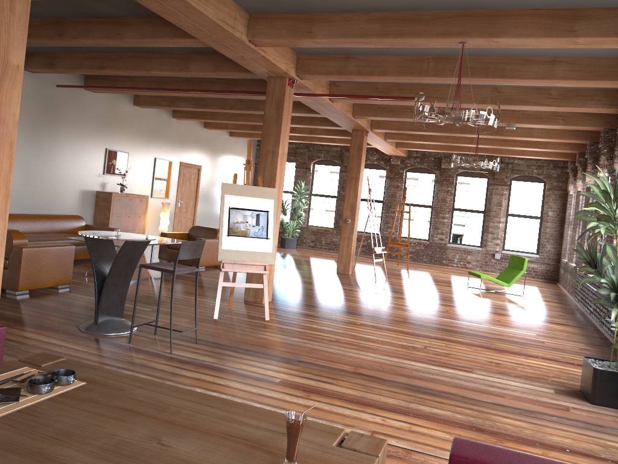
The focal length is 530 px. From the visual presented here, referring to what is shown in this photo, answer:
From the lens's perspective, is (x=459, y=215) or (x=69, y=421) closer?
(x=69, y=421)

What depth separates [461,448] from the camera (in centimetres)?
196

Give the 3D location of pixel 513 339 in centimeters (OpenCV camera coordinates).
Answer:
(257, 166, 672)

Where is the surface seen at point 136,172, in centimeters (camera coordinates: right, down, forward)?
(-385, -78, 1196)

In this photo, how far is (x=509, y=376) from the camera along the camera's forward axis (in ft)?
16.6

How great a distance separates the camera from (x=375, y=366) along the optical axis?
493cm

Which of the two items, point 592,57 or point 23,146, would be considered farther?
point 23,146

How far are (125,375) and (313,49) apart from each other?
5267 millimetres

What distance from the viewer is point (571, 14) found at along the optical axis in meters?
4.72

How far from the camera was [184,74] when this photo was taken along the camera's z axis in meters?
7.93

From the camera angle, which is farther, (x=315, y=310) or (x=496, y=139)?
(x=496, y=139)

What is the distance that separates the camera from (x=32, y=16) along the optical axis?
674 centimetres

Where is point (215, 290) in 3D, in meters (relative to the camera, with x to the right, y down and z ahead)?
(-1.38, 1.23, 7.85)

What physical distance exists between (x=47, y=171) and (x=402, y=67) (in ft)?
21.9

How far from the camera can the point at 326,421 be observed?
3558mm

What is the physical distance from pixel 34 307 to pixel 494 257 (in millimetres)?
12330

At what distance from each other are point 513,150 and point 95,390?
41.2 ft

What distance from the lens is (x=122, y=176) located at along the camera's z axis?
11.5 meters

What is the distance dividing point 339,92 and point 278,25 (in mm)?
2939

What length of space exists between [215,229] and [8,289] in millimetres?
4602

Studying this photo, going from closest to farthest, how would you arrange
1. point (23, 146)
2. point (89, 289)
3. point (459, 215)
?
point (89, 289) → point (23, 146) → point (459, 215)

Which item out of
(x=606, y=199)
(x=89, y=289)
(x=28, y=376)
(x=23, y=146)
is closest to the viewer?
(x=28, y=376)

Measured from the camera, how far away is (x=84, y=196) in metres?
10.5
